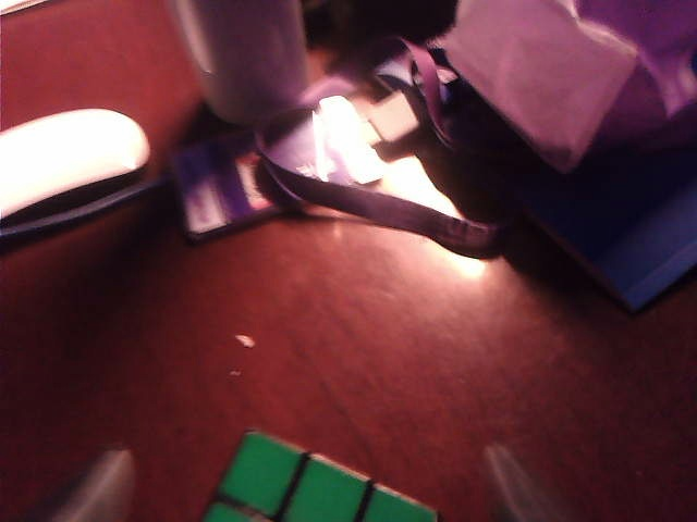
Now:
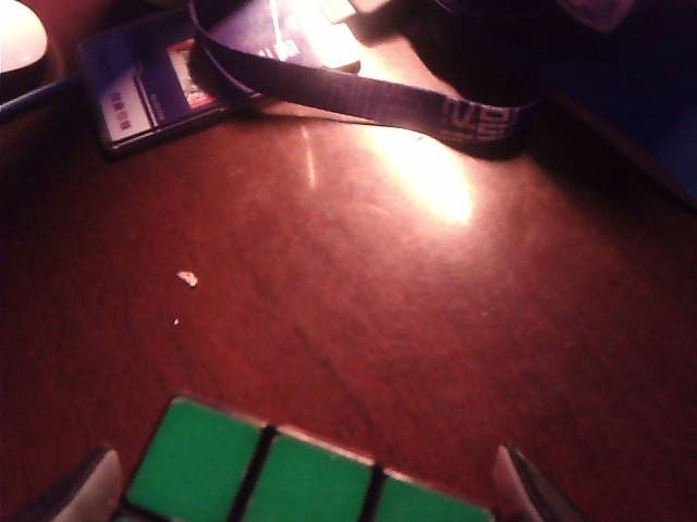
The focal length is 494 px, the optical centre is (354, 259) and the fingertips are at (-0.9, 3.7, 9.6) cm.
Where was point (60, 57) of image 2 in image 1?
[156, 164]
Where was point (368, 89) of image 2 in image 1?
[387, 204]
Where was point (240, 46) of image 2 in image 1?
[290, 161]
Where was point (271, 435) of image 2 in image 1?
[306, 459]
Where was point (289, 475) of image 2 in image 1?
[318, 483]
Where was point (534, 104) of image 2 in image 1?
[509, 224]
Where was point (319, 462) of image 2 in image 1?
[335, 478]
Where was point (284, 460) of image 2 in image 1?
[314, 475]
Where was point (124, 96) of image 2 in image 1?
[203, 197]
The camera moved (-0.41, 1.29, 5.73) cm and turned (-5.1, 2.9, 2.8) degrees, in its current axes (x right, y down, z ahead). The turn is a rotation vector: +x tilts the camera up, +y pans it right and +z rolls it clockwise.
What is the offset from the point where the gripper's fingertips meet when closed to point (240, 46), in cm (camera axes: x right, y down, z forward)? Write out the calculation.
In image 1: (290, 161)
Lens distortion: small
Corrected for the turn = (290, 161) rotated by (5.1, -2.9, -2.8) degrees = (257, 117)
Disparity in y = 117 − 46 = 71 px
Pixels from centre = 117 − 259 = -142 px
Depth = (focal length × move down − pixels from centre × move ahead) / disparity = (494 × 1.29 − (-142) × 5.73) / 71 = (637.26 − (-813.66)) / 71 = 1450.92 / 71 = 20.4 cm
Right of the camera = (x − centre x) × depth / focal length = (240 − 354) × 20.4 / 494 = -4.7 cm
Down from the camera = (y − centre y) × depth / focal length = (46 − 259) × 20.4 / 494 = -8.8 cm
Offset = (right, down, depth) − fingertips = (-4.7, -8.8, 20.4) − (-0.9, 3.7, 9.6) = (-3.8, -12.5, 10.8) cm
If I closed now, would that point be between the fingertips? no
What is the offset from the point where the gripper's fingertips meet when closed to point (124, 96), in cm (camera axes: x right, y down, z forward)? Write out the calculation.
In image 1: (203, 197)
Lens distortion: small
Corrected for the turn = (203, 197) rotated by (5.1, -2.9, -2.8) degrees = (169, 159)
Disparity in y = 159 − 96 = 63 px
Pixels from centre = 159 − 259 = -100 px
Depth = (focal length × move down − pixels from centre × move ahead) / disparity = (494 × 1.29 − (-100) × 5.73) / 63 = (637.26 − (-573)) / 63 = 1210.26 / 63 = 19.2 cm
Right of the camera = (x − centre x) × depth / focal length = (124 − 354) × 19.2 / 494 = -8.9 cm
Down from the camera = (y − centre y) × depth / focal length = (96 − 259) × 19.2 / 494 = -6.3 cm
Offset = (right, down, depth) − fingertips = (-8.9, -6.3, 19.2) − (-0.9, 3.7, 9.6) = (-8.0, -10.0, 9.6) cm
If I closed now, would that point be between the fingertips? no
